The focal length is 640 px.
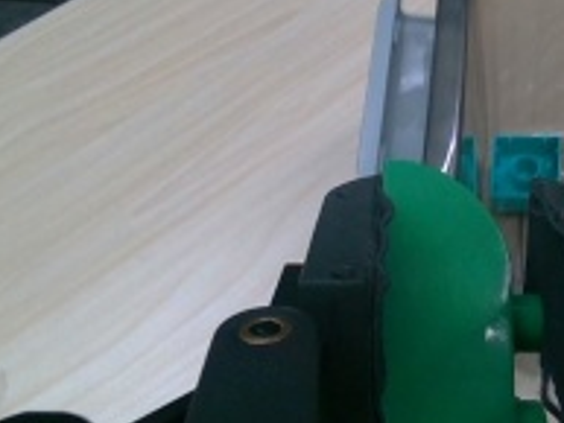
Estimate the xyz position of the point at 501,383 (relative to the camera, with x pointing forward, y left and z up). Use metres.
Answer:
(0.084, -0.030, -0.024)

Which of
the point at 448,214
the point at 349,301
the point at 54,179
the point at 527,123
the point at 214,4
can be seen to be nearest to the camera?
the point at 349,301

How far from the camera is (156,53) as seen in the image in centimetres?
40.4

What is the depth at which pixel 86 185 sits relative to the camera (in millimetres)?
368

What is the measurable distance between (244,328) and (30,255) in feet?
0.998

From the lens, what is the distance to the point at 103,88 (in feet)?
1.314

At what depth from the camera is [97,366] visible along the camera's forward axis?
0.314 meters

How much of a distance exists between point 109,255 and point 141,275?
23 mm

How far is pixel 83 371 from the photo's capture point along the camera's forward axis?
315 mm

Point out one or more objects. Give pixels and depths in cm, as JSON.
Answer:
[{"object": "green arched block", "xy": [445, 334], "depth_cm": 8.9}]

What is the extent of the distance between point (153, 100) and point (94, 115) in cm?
3.5

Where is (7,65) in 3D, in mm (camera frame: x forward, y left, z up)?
(429, 166, 91)

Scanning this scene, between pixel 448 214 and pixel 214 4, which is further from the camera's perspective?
pixel 214 4

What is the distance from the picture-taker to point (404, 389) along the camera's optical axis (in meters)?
0.087

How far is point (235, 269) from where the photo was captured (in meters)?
0.320

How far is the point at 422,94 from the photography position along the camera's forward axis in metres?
0.201

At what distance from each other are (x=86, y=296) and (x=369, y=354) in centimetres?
27.7

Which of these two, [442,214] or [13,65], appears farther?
[13,65]
